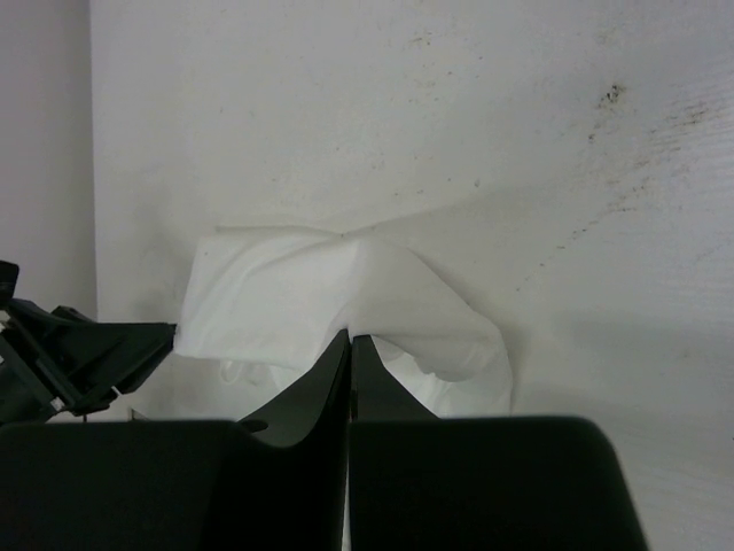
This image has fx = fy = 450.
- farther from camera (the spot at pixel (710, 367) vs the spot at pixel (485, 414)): The spot at pixel (485, 414)
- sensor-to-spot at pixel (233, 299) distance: 361mm
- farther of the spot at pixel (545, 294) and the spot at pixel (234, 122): The spot at pixel (234, 122)
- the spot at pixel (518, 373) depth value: 222mm
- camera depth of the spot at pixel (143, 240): 550mm
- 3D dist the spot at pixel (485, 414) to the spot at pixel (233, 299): 220mm
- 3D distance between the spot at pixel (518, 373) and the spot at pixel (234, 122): 319mm
